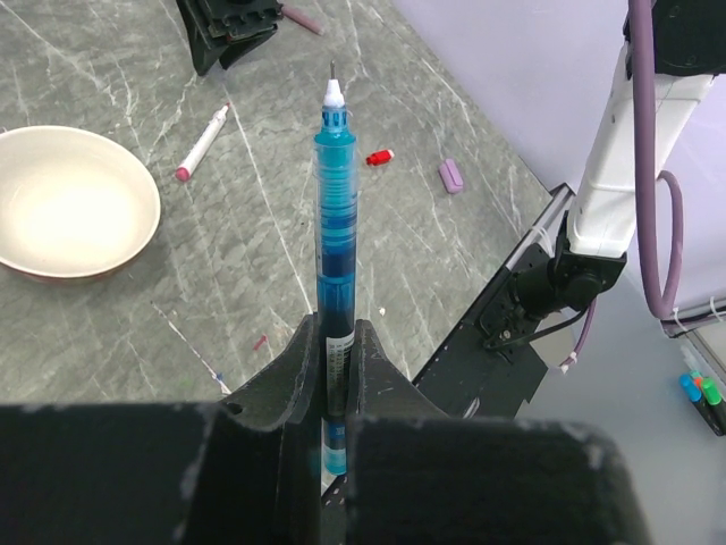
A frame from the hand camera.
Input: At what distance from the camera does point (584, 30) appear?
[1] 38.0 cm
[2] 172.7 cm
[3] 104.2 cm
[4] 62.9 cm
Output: [4] 62.9 cm
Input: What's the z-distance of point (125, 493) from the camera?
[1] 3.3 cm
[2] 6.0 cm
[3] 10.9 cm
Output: [1] 3.3 cm
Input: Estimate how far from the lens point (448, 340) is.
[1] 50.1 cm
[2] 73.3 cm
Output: [1] 50.1 cm
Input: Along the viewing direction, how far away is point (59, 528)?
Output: 3.0 cm
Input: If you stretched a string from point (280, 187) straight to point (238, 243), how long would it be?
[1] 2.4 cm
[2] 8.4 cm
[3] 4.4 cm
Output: [2] 8.4 cm
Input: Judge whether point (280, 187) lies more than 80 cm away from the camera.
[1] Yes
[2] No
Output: [2] No
